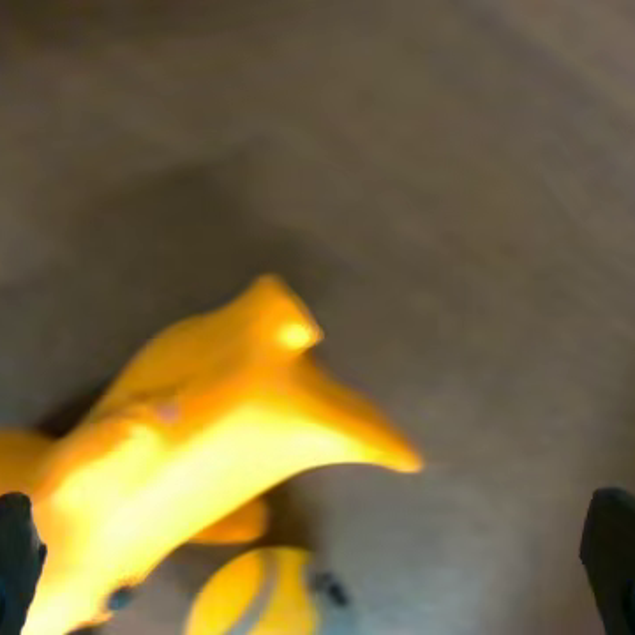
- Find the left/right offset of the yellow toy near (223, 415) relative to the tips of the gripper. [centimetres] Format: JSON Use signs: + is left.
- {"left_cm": 2.5}
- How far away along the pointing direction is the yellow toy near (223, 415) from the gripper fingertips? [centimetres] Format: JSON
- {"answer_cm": 6.0}
